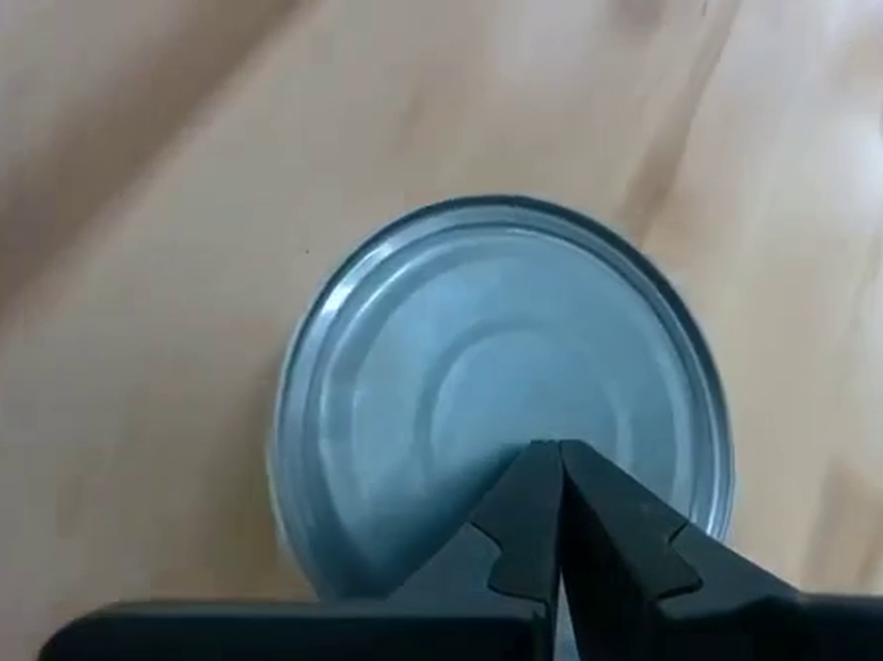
Operator: How far off are the gripper fingertips from the plain-lidded tin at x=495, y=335 in millimetres? No need to be exact.
Robot: 29 mm.
